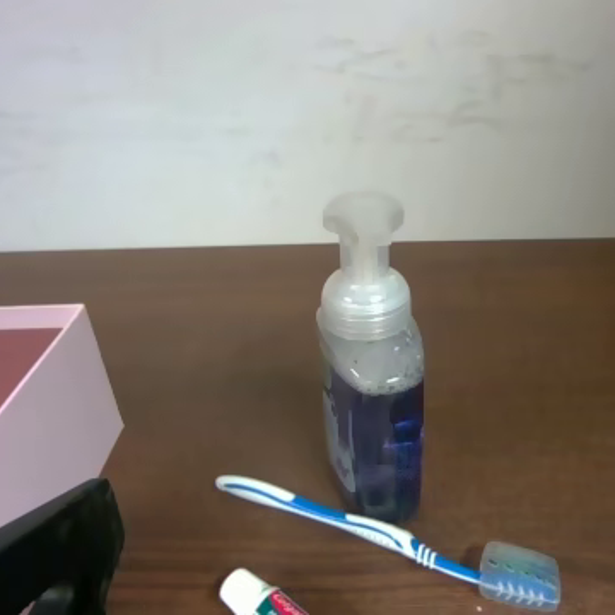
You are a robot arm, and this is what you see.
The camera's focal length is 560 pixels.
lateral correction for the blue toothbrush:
right
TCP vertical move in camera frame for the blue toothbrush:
down
